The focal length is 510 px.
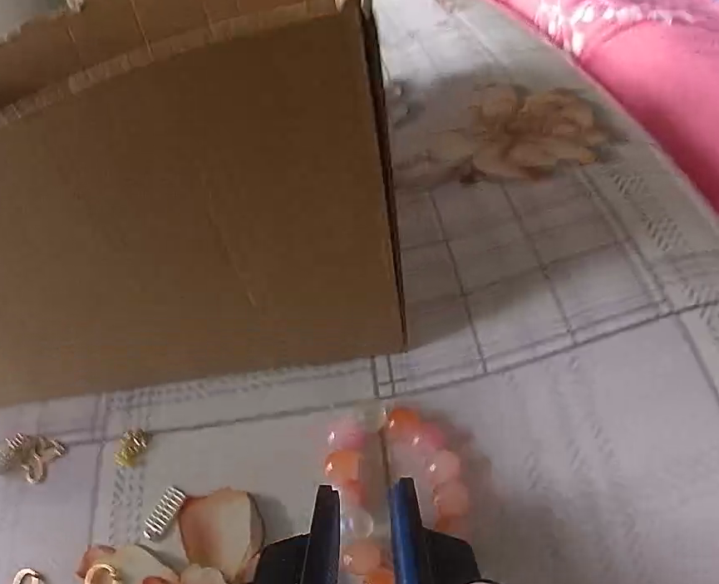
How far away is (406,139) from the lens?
25.2 centimetres

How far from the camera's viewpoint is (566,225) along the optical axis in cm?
18.0

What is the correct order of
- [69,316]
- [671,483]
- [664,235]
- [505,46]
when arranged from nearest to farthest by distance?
[671,483]
[69,316]
[664,235]
[505,46]

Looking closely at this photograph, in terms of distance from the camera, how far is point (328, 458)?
5.59 inches

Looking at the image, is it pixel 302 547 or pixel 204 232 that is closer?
pixel 302 547

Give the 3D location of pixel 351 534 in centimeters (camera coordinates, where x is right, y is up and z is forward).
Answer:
(-0.2, -6.5, 12.7)

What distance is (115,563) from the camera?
130 mm

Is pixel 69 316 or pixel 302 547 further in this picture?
pixel 69 316

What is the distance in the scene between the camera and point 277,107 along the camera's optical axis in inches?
3.86

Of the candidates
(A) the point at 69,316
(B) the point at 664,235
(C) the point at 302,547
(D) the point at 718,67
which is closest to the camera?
(C) the point at 302,547

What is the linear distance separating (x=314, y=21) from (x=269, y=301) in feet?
0.26

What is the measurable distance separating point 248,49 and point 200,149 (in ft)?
0.08

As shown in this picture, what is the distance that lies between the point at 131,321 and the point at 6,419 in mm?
97

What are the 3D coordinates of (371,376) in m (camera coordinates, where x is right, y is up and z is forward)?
(0.004, -0.027, 0.163)

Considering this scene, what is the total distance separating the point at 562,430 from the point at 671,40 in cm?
28.8

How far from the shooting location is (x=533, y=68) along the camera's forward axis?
269 mm

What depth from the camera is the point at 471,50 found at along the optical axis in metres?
0.31

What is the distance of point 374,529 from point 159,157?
10.8 cm

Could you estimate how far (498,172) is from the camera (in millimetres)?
214

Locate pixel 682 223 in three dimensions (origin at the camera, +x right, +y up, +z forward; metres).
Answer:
(0.121, 0.031, 0.165)

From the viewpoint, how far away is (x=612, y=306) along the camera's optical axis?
15.0cm

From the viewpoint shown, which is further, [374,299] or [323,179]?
[374,299]

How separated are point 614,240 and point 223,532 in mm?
162
